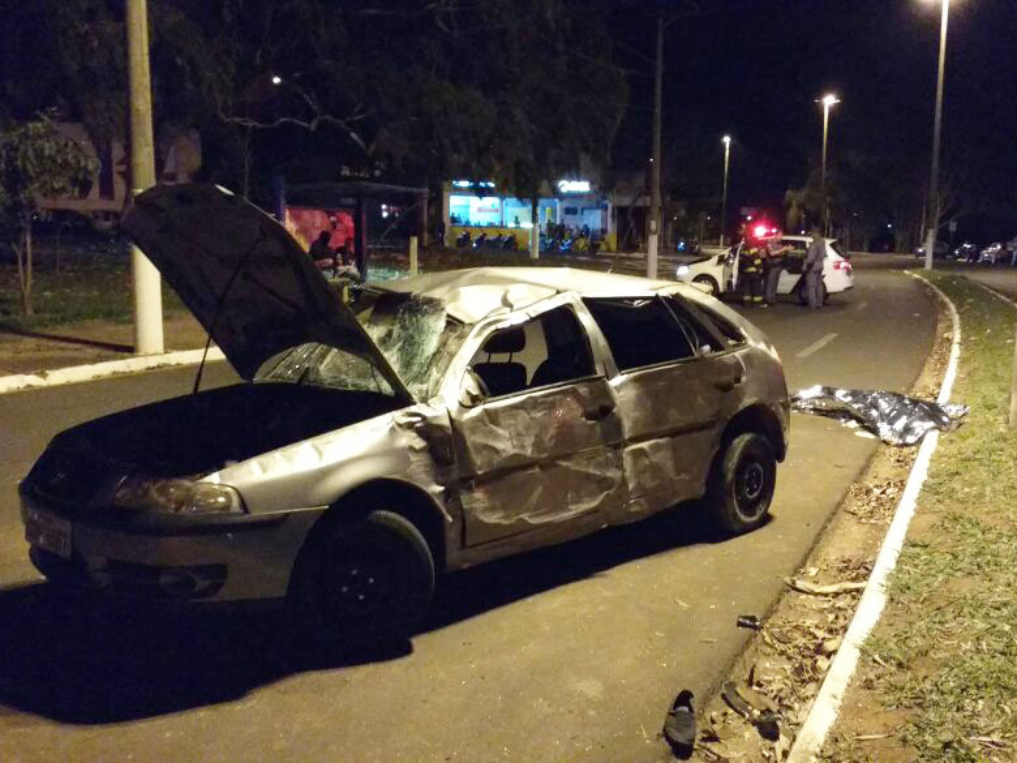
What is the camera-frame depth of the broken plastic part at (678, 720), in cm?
398.4
